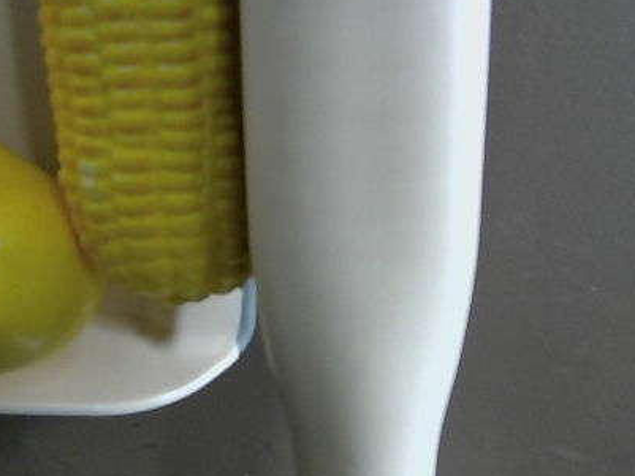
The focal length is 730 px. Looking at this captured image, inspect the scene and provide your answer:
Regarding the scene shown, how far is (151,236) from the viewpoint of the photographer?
0.14 meters

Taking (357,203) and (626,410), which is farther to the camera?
(626,410)

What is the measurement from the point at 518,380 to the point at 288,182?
135 mm

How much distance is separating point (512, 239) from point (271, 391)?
0.08m

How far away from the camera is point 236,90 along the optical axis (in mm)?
130

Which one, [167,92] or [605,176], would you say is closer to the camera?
[167,92]

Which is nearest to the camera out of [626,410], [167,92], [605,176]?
[167,92]

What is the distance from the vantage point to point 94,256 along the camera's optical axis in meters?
0.15

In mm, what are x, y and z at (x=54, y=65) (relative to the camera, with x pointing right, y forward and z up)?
(-50, 135, 33)

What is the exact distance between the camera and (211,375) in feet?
0.67

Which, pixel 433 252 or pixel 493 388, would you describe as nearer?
pixel 433 252

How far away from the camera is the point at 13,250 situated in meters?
0.15

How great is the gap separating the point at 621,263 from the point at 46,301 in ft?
0.51

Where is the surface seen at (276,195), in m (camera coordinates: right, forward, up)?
(-0.006, 0.113, 0.007)

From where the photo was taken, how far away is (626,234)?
0.680 feet

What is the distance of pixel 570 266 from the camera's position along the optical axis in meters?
0.21

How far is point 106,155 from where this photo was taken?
0.447 feet

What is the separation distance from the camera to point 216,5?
125 mm

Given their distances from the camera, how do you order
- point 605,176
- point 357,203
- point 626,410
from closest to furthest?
point 357,203
point 605,176
point 626,410

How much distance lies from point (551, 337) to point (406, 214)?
0.12 meters

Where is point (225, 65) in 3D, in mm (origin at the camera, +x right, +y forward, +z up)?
(-16, 128, 31)

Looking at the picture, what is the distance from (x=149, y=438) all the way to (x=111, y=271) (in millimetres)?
95
